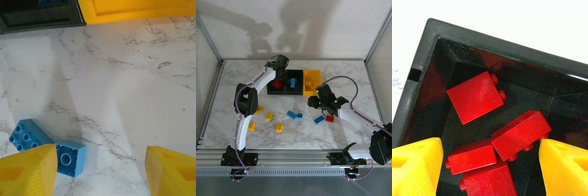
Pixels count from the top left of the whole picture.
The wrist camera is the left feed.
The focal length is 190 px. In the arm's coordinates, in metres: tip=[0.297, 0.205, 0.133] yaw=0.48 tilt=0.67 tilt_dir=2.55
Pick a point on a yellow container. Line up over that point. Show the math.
Yellow container: pixel (149, 5)
Spot straight below the gripper: (142, 131)
Offset right in the picture: about 0.017 m
Offset up in the picture: about 0.120 m
Picture right, in the arm's axes = (cos(yaw), sin(yaw)) = (cos(0.48), sin(0.48)) = (0.887, 0.462)
Picture up, in the arm's axes = (-sin(yaw), cos(yaw)) = (-0.462, 0.887)
Move = offset right * picture right + offset up * picture up = 0.017 * (0.887, 0.462) + 0.120 * (-0.462, 0.887) = (-0.040, 0.114) m
Target = tip + move = (0.297, 0.205) + (-0.040, 0.114) = (0.257, 0.319) m
Length of the move = sqrt((-0.040)^2 + 0.114^2) = 0.121 m
Lined up before moving (within 0.02 m)? 0.121 >= 0.02, so no
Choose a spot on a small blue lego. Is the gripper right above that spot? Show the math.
Small blue lego: pixel (70, 158)
Spot straight below the gripper: (142, 131)
Offset right in the picture: about -0.074 m
Offset up in the picture: about -0.030 m
Picture right, in the arm's axes = (cos(yaw), sin(yaw)) = (cos(0.48), sin(0.48)) = (0.887, 0.462)
Picture up, in the arm's axes = (-sin(yaw), cos(yaw)) = (-0.462, 0.887)
Move = offset right * picture right + offset up * picture up = -0.074 * (0.887, 0.462) + (-0.030) * (-0.462, 0.887) = (-0.052, -0.061) m
Target = tip + move = (0.297, 0.205) + (-0.052, -0.061) = (0.245, 0.144) m
Length of the move = sqrt((-0.052)^2 + (-0.061)^2) = 0.080 m
Lined up (within 0.02 m)? 0.080 >= 0.02, so no
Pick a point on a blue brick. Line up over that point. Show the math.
Blue brick: pixel (30, 134)
Spot straight below the gripper: (142, 131)
Offset right in the picture: about -0.129 m
Offset up in the picture: about -0.008 m
Picture right, in the arm's axes = (cos(yaw), sin(yaw)) = (cos(0.48), sin(0.48)) = (0.887, 0.462)
Picture up, in the arm's axes = (-sin(yaw), cos(yaw)) = (-0.462, 0.887)
Move = offset right * picture right + offset up * picture up = -0.129 * (0.887, 0.462) + (-0.008) * (-0.462, 0.887) = (-0.111, -0.067) m
Target = tip + move = (0.297, 0.205) + (-0.111, -0.067) = (0.186, 0.138) m
Length of the move = sqrt((-0.111)^2 + (-0.067)^2) = 0.130 m
Lined up before moving (within 0.02 m)? 0.130 >= 0.02, so no
